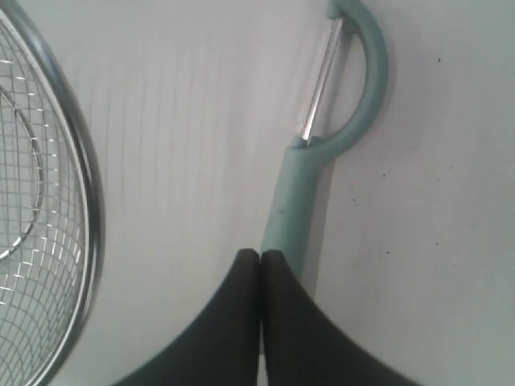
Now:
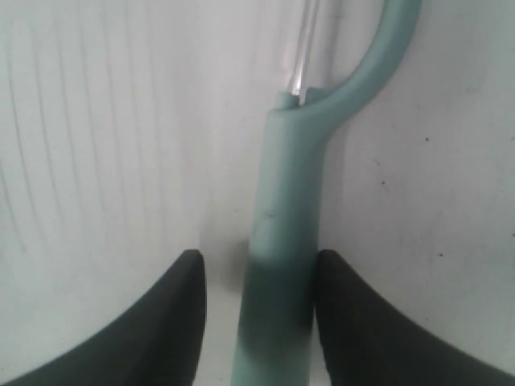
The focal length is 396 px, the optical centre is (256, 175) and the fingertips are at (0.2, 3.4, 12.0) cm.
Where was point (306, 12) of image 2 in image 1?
[316, 89]
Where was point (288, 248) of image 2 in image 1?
[289, 238]
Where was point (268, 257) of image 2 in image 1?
[276, 242]
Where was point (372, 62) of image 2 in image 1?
[353, 124]
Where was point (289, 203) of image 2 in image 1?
[292, 209]
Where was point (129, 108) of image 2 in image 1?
[197, 134]
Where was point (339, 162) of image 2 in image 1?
[327, 184]
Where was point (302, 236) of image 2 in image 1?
[299, 231]
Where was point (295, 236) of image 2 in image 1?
[294, 232]
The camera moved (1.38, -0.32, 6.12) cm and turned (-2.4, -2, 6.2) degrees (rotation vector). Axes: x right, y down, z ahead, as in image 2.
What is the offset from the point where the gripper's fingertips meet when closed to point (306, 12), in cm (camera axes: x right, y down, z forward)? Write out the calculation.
Match in image 1: (316, 89)
Lens distortion: small
Without the rotation = (316, 89) rotated by (2.4, 2, -6.2) degrees = (320, 64)
Parallax in y = 64 - 12 = 52 px
Pixels from centre = 64 - 175 = -111 px
Depth = (focal length * move down - pixels from centre * move ahead) / parallax = (396 * (-0.32) - (-111) * 6.12) / 52 = (-126.72 - (-679.32)) / 52 = 552.6 / 52 = 10.6 cm
Right of the camera = (x - centre x) * depth / focal length = (306 - 256) * 10.6 / 396 = 1.3 cm
Down from the camera = (y - centre y) * depth / focal length = (12 - 175) * 10.6 / 396 = -4.4 cm
From the fingertips = (right, down, depth) - fingertips = (1.3, -4.4, 10.6) - (0.2, 3.4, 12.0) = (1.1, -7.8, -1.4) cm
Between the fingers? no
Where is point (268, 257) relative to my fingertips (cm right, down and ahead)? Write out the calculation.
Match in image 1: (276, 242)
Lens distortion: small
Without the rotation = (276, 242) rotated by (2.4, 2, -6.2) degrees = (296, 222)
Parallax in y = 222 - 257 = -35 px
Pixels from centre = 222 - 175 = 47 px
Depth = (focal length * move down - pixels from centre * move ahead) / parallax = (396 * (-0.32) - 47 * 6.12) / (-35) = (-126.72 - 287.64) / (-35) = -414.36 / (-35) = 11.8 cm
Right of the camera = (x - centre x) * depth / focal length = (268 - 256) * 11.8 / 396 = 0.4 cm
Down from the camera = (y - centre y) * depth / focal length = (257 - 175) * 11.8 / 396 = 2.4 cm
From the fingertips = (right, down, depth) - fingertips = (0.4, 2.4, 11.8) - (0.2, 3.4, 12.0) = (0.2, -1.0, -0.2) cm
Between the fingers? yes
